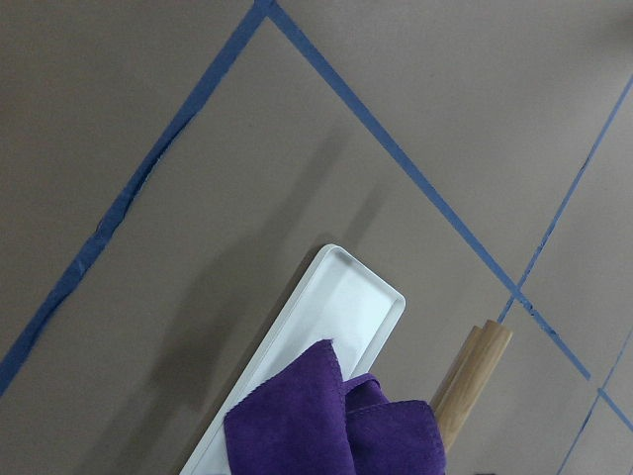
[request] How far does the camera sit from the spot at pixel x=237, y=134?
[reply] 27.6 centimeters
[request] How far does the spot at pixel x=14, y=122 lie from the point of view of this shot?
[reply] 21.1 centimeters
[request] How far away does the spot at pixel x=414, y=167 sit from the point where this was shot?
[reply] 37.1 centimeters
[request] Tell me the distance from the camera to the spot at pixel x=606, y=362.
[reply] 73.7 centimeters
[request] I need to know which of the spot at pixel x=497, y=413 and the spot at pixel x=91, y=299 is farther from the camera.
[reply] the spot at pixel x=497, y=413
[request] What depth does the camera see the spot at pixel x=511, y=182 at?
[reply] 45.5 centimeters
